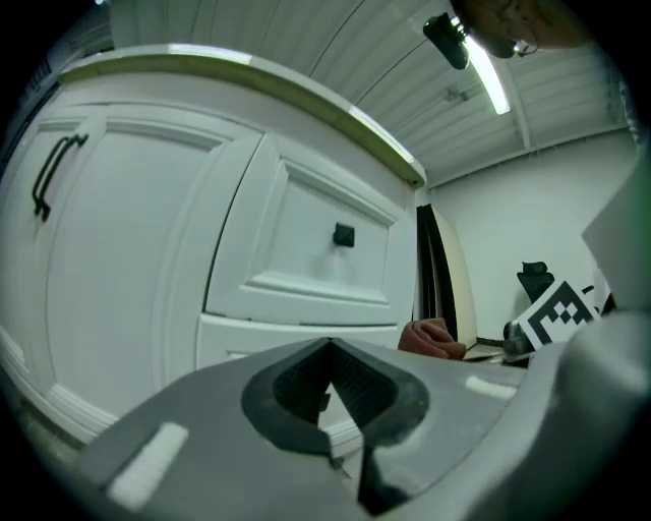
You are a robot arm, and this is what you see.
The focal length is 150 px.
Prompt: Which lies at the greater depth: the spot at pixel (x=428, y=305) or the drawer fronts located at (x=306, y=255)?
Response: the spot at pixel (x=428, y=305)

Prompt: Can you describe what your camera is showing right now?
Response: My gripper is in front of a white cabinet with dark handles and a dark knob, with a white wall, a black-and-white marker and part of a person's face in the background.

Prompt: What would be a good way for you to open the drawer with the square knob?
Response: Grip the knob and pull straight out.

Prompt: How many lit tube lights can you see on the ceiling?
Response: I can see one lit tube light.

